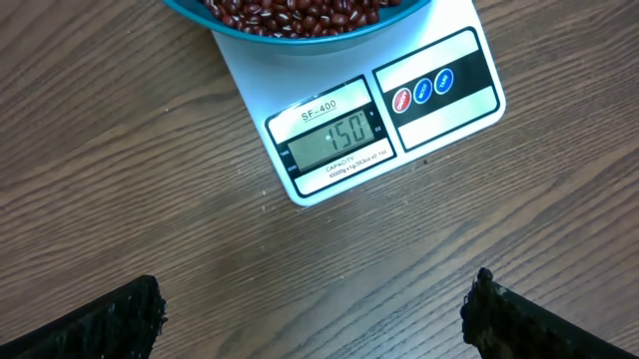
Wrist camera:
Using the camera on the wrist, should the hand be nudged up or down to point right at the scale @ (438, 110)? up
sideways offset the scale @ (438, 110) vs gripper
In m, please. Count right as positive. 0.075
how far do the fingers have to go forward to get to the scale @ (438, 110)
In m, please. 0.134
